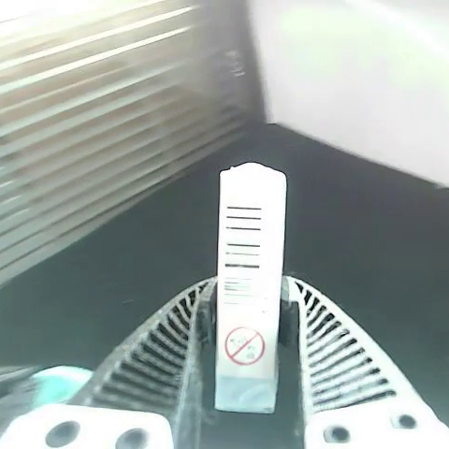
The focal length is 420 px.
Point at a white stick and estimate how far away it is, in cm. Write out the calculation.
Pixel: (246, 235)
Edges: (217, 286), (280, 288)
Apparent size = √((280 − 217)² + (288 − 286)²) = 63 px
Actual size ≈ 1.8 cm
Distance = focal length × actual size ÷ apparent size = 420 × 1.8 ÷ 63 = 12.0 cm
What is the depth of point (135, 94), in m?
0.634
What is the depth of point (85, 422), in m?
0.075
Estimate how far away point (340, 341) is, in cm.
10.4
